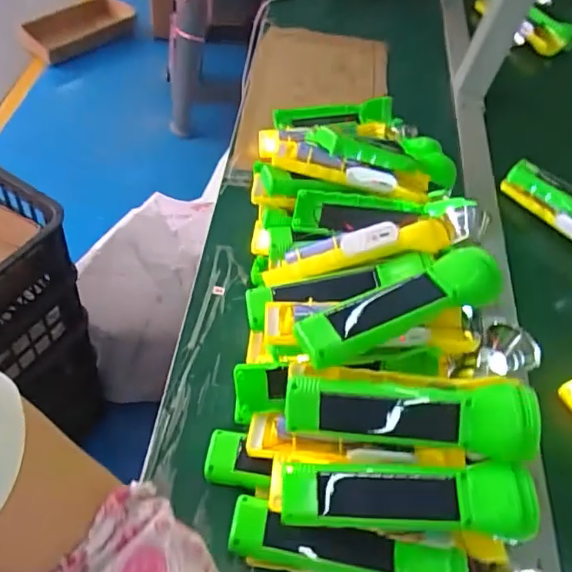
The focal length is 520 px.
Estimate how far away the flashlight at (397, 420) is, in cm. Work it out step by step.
Opposite edges: (285, 400), (541, 424)
True size ≈ 17.9 cm
Apparent size = √((541 − 285)² + (424 − 400)²) = 257 px
Distance from the camera = focal length × true size / apparent size = 520 × 17.9 / 257 = 36.2 cm
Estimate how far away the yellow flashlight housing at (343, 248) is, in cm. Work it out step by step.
Opposite edges: (261, 273), (449, 234)
True size ≈ 16.8 cm
Apparent size = √((449 − 261)² + (273 − 234)²) = 192 px
Distance from the camera = focal length × true size / apparent size = 520 × 16.8 / 192 = 45.5 cm
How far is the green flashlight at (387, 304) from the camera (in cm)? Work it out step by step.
Opposite edges: (299, 347), (497, 265)
True size ≈ 16.5 cm
Apparent size = √((497 − 299)² + (347 − 265)²) = 214 px
Distance from the camera = focal length × true size / apparent size = 520 × 16.5 / 214 = 40.1 cm
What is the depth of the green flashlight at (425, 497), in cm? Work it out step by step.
Opposite edges: (280, 486), (538, 504)
True size ≈ 17.7 cm
Apparent size = √((538 − 280)² + (504 − 486)²) = 259 px
Distance from the camera = focal length × true size / apparent size = 520 × 17.7 / 259 = 35.5 cm
